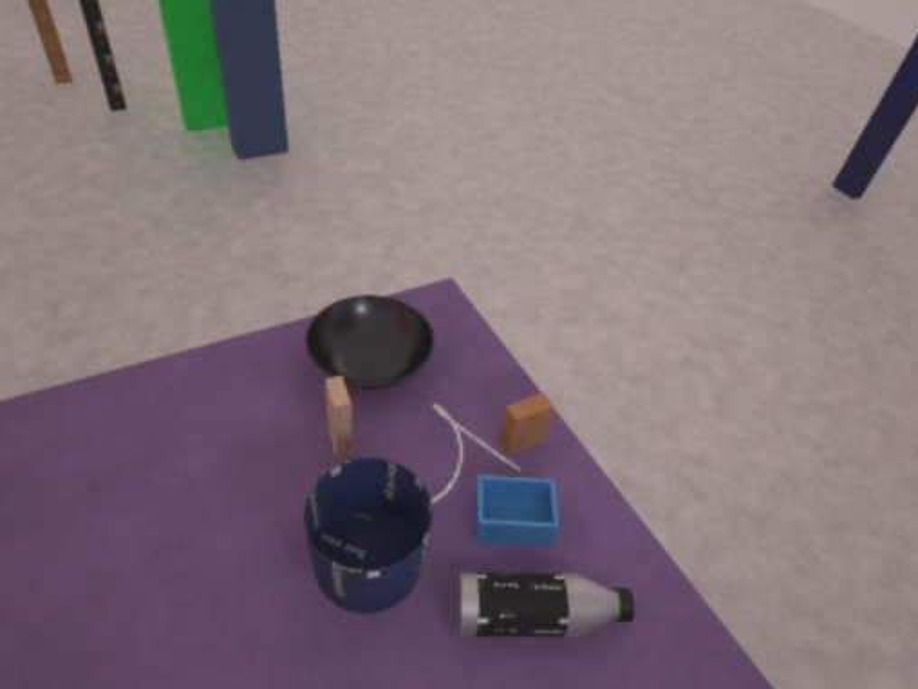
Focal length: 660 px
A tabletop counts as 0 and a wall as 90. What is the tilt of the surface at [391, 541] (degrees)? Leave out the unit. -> 0
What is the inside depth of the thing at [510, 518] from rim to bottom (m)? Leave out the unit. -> 0.035
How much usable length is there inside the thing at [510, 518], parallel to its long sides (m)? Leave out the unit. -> 0.073
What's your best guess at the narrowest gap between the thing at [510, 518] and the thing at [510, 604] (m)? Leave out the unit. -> 0.046
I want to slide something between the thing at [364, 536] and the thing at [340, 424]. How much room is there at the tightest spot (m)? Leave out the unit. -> 0.071
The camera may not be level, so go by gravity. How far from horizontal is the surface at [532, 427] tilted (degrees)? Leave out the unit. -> 90
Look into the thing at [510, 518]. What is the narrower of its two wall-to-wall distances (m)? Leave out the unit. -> 0.048
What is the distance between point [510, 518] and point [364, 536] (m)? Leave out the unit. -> 0.156
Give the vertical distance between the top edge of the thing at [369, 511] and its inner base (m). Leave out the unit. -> 0.090
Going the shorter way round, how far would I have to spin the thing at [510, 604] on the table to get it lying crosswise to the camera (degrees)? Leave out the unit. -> 2
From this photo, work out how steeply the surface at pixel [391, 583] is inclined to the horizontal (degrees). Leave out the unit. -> 87
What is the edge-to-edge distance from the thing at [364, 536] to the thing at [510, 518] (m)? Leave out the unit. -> 0.054
